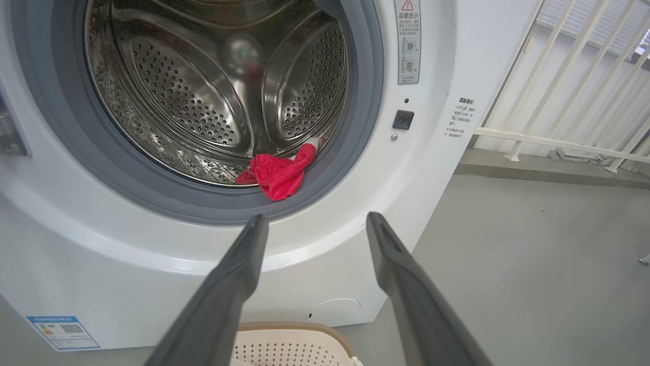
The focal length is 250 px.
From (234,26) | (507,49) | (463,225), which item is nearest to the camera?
(507,49)

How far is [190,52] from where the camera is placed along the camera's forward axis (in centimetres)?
51.0

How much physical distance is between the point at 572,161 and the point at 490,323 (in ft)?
6.346

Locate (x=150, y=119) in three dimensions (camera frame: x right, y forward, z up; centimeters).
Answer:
(-39.3, 54.4, 17.2)

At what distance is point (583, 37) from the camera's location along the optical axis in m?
1.186

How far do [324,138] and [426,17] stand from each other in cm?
18.4

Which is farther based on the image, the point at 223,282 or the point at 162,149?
the point at 162,149

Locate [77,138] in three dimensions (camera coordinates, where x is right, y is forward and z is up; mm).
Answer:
(-242, 231, 57)

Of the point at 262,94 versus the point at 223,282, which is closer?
the point at 223,282

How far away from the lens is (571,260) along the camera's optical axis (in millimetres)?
921

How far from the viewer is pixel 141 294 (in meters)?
0.343

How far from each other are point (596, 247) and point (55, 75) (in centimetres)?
169.2

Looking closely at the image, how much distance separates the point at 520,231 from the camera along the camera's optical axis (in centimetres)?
102.7

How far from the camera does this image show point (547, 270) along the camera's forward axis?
852 millimetres

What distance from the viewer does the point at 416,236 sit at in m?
0.398

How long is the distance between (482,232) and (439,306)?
1095mm

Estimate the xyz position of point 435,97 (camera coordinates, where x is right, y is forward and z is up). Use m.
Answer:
(0.125, 0.279, 0.112)

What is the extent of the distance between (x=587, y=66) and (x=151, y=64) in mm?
2111

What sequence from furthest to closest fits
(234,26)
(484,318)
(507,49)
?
(484,318) → (234,26) → (507,49)

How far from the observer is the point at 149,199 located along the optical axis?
0.934 feet

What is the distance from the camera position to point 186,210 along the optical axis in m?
0.304

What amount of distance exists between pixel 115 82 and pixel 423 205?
61.5 centimetres

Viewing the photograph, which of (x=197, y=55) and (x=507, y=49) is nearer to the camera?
(x=507, y=49)
